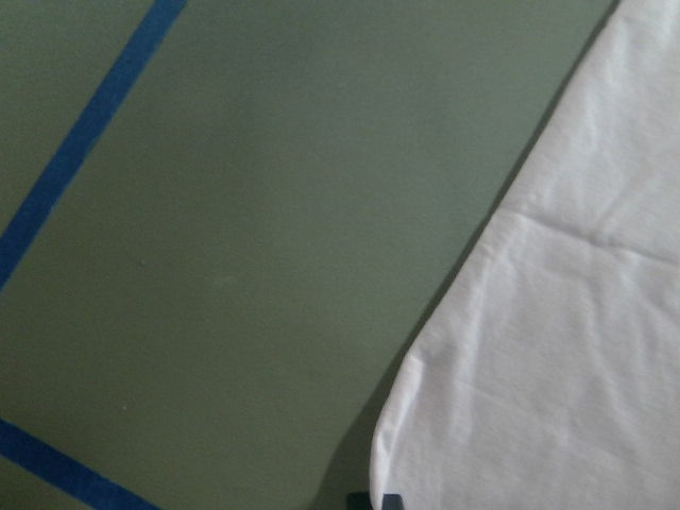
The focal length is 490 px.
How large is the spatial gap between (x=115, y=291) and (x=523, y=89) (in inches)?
6.17

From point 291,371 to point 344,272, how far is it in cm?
3.7

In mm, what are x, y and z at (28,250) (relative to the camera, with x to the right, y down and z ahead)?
(-104, -3, 164)

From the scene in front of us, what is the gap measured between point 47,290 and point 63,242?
0.017 meters

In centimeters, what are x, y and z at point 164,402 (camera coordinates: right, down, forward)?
(-5.7, 4.7, 16.0)

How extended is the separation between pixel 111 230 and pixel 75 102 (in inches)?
1.84

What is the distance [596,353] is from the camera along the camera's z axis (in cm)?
16.6

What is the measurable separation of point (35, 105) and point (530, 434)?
0.658ft

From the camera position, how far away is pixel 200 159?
0.169 meters

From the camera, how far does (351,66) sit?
17.5 cm

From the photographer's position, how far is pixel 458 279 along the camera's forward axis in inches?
6.58

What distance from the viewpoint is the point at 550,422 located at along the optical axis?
0.163m

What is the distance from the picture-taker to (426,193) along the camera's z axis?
0.170 meters

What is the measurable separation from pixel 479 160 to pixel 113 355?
0.139m

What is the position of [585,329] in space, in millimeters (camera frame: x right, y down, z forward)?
(83, 24, 166)

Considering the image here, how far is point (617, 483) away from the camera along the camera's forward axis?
16.1cm

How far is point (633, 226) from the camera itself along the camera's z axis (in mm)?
171

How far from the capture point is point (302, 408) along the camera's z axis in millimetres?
161
